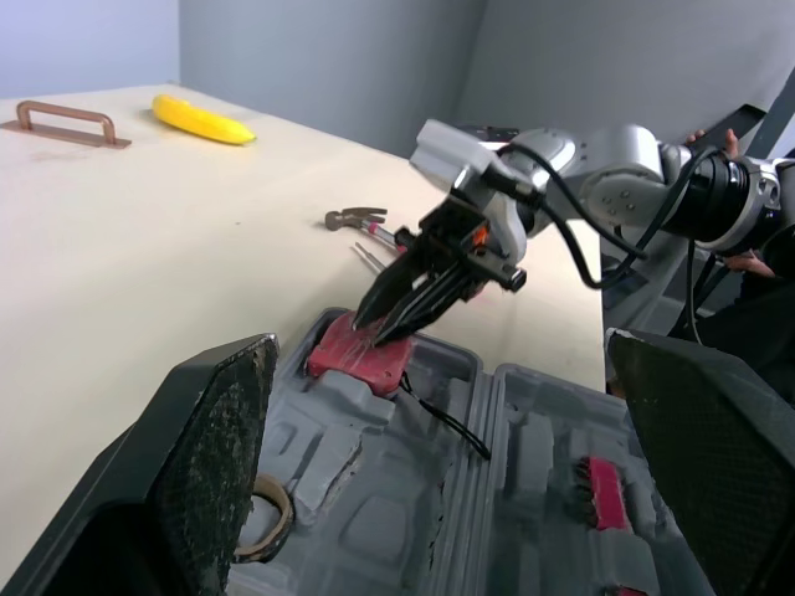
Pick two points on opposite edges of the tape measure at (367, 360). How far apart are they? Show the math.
Physical size ≈ 5.6 cm
Edges: (322, 339), (400, 376)
Apparent size = √((400 − 322)² + (376 − 339)²) = 86 px
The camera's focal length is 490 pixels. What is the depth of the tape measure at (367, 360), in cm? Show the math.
Depth = focal length × physical size ÷ apparent size = 490 × 5.6 ÷ 86 = 31.9 cm
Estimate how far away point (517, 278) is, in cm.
29.5
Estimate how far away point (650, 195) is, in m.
0.315
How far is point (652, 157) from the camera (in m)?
0.313
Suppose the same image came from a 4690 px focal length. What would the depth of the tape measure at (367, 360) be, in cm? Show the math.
Depth = focal length × physical size ÷ apparent size = 4690 × 5.6 ÷ 86 = 305.4 cm
